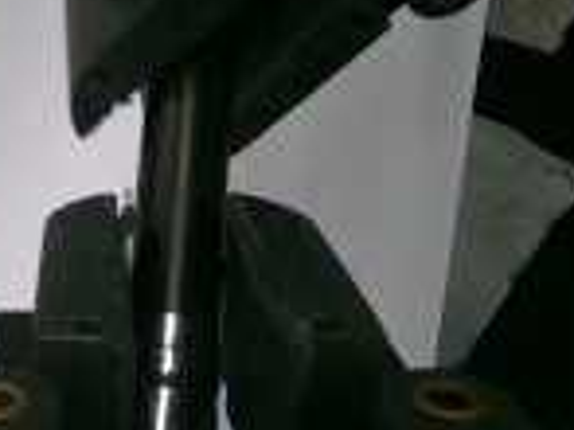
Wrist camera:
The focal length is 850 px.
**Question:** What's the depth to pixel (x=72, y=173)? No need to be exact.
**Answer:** 23 cm

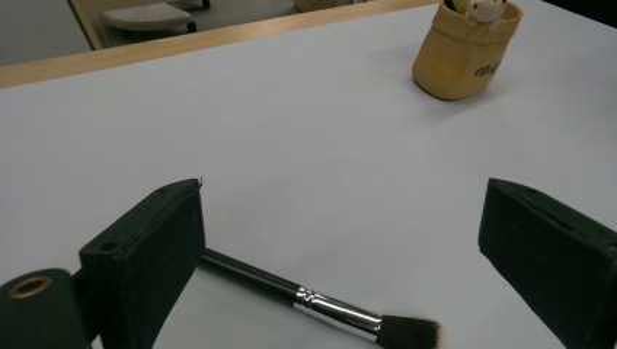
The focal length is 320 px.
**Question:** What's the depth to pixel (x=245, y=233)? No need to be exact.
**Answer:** 21 cm

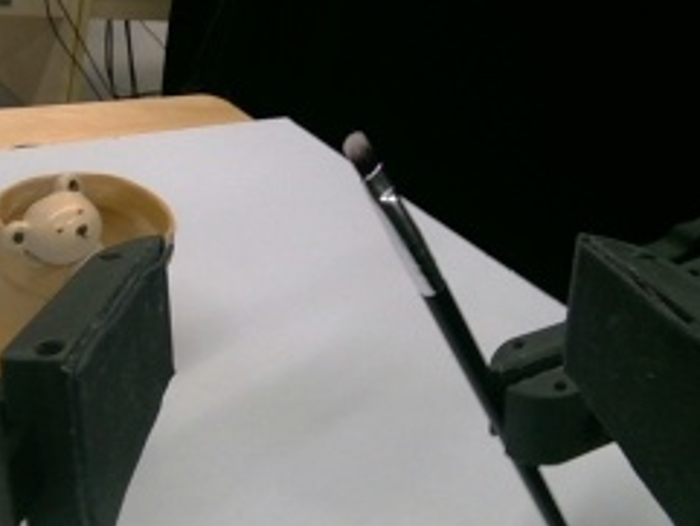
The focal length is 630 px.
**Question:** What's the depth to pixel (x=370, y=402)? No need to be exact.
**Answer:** 35 cm

